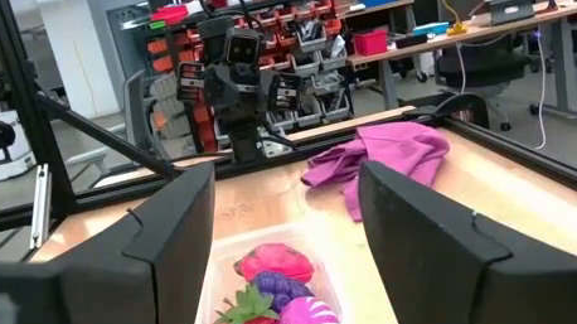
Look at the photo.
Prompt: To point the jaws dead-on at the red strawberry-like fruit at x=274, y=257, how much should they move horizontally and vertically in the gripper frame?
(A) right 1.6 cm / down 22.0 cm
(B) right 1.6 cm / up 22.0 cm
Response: A

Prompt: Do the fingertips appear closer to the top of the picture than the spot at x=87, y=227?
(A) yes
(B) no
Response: A

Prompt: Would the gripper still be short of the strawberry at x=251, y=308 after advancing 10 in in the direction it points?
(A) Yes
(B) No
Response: B

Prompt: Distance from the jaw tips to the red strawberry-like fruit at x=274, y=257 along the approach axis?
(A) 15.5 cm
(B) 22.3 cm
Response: B

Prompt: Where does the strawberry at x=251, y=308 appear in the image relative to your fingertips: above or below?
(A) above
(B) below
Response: B

